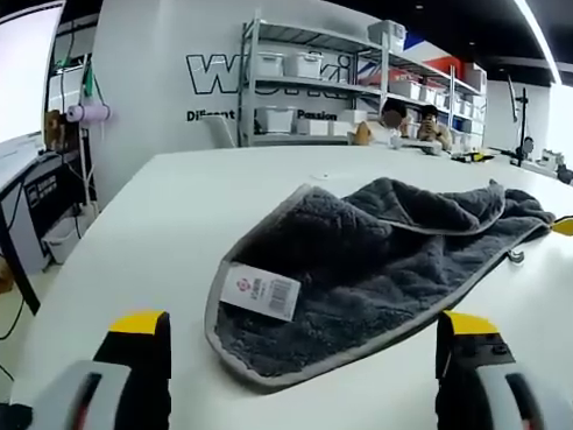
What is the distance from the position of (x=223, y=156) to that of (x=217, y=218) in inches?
22.11

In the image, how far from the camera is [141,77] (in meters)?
1.86

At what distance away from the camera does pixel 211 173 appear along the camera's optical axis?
1.981 feet

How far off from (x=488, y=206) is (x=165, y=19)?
9.474 ft

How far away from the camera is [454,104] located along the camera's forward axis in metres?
3.08

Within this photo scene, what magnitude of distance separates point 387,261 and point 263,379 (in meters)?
0.15

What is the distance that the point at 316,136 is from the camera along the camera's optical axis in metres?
2.32

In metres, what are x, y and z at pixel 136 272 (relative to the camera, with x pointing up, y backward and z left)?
(-0.060, -0.217, 0.157)

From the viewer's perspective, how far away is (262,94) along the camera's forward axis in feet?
8.26

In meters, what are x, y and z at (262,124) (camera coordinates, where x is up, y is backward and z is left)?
(0.903, -2.342, 0.253)

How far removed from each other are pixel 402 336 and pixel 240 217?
0.27 metres

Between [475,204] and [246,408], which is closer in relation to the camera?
[246,408]

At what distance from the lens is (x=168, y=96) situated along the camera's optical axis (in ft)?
7.00

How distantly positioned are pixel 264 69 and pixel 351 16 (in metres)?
1.75

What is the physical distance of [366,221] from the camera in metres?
0.20

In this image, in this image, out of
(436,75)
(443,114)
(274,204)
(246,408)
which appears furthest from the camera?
(443,114)

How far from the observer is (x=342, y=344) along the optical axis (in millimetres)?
143

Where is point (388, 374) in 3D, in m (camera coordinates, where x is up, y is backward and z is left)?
(-0.101, -0.120, -0.060)

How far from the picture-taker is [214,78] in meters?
2.26

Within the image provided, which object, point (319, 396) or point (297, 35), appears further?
point (297, 35)

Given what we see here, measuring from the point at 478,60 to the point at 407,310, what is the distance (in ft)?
19.36

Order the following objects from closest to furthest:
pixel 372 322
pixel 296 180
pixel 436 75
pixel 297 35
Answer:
pixel 372 322
pixel 296 180
pixel 297 35
pixel 436 75

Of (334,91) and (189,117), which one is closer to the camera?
(189,117)
